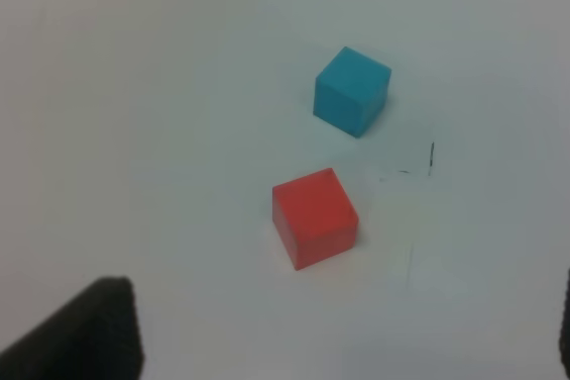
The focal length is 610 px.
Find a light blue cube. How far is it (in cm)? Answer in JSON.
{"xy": [352, 89], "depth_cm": 41.4}
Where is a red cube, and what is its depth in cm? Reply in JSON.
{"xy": [315, 217], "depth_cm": 35.3}
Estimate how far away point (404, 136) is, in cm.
44.3
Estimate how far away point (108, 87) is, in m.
0.448
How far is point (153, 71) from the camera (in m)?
0.461
